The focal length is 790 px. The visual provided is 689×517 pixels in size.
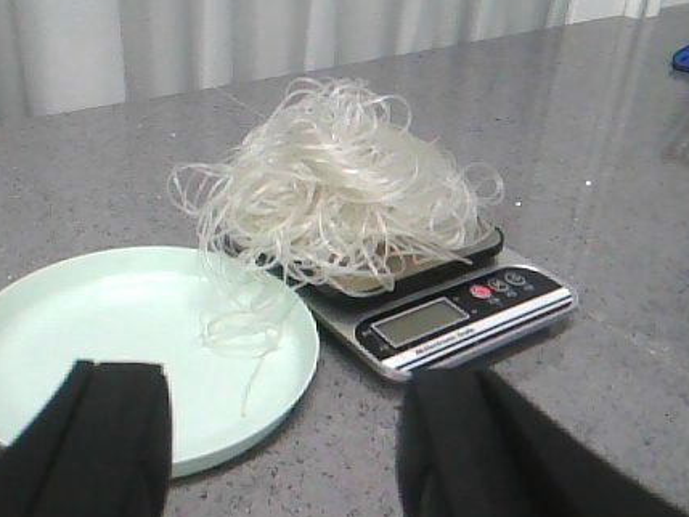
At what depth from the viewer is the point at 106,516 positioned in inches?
3.17

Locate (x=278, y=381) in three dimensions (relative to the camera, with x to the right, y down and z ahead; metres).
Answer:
(-0.034, 0.064, 0.408)

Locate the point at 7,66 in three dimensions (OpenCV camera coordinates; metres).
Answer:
(-0.310, -0.176, 0.704)

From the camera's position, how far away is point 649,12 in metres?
1.193

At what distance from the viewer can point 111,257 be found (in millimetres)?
473

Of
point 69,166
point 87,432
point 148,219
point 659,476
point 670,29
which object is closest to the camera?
point 87,432

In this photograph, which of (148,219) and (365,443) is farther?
(148,219)

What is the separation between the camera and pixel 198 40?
31.03 inches

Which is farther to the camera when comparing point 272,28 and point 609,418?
point 272,28

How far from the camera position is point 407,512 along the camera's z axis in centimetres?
10.9

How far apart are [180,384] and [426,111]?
1.541 feet

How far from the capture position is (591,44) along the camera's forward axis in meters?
1.036

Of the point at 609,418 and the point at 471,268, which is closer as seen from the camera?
the point at 609,418

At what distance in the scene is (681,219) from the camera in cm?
61.8

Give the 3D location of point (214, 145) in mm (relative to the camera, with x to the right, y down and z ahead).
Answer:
(-114, -99, 679)

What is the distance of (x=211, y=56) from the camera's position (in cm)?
79.8

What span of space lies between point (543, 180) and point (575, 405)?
0.282m

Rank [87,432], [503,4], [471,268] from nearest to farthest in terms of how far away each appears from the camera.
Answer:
1. [87,432]
2. [471,268]
3. [503,4]

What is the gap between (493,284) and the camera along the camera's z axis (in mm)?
474

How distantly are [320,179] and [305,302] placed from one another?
2.79 inches

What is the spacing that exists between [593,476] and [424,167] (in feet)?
1.228

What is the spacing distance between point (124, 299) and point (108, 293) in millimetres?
11

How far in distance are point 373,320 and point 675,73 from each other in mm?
680
